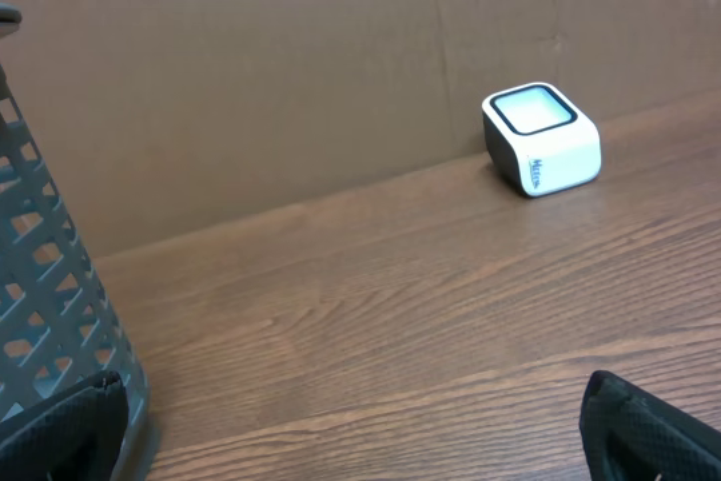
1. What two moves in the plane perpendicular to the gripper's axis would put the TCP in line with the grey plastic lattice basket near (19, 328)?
153 millimetres left and 53 millimetres down
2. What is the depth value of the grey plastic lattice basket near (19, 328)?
202 millimetres
